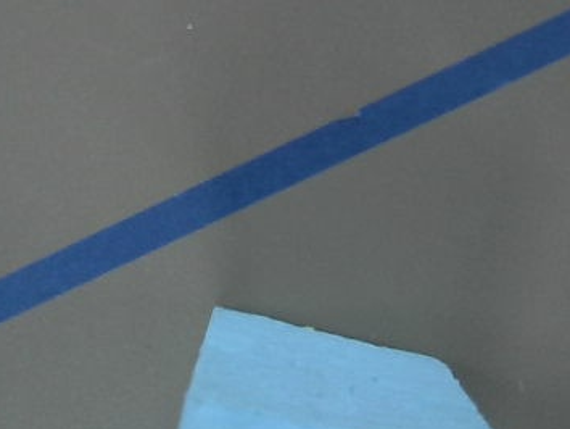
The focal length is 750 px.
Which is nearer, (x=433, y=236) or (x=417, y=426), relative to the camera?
(x=417, y=426)

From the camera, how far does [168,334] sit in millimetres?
183

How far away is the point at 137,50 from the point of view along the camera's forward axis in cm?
17.3

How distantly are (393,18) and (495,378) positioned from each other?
0.091m

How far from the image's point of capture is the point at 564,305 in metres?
0.184

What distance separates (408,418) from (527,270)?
0.060 meters

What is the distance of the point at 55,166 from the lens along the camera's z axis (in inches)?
6.97

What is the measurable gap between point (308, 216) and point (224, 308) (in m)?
0.030

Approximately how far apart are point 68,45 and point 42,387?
0.270 feet

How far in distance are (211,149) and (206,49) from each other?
24 millimetres

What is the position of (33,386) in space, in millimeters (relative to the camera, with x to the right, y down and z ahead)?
(-61, 41, 184)

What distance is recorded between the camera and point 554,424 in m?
0.188

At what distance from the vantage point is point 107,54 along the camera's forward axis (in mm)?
173

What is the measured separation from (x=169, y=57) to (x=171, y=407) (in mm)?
84

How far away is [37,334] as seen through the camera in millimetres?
183

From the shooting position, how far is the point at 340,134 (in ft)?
0.580

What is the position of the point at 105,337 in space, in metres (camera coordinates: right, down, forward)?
(-0.043, 0.030, 0.183)

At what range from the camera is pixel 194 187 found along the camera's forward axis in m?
0.178

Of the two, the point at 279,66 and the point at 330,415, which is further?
the point at 279,66

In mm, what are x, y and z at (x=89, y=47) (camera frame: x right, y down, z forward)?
(-46, -39, 173)
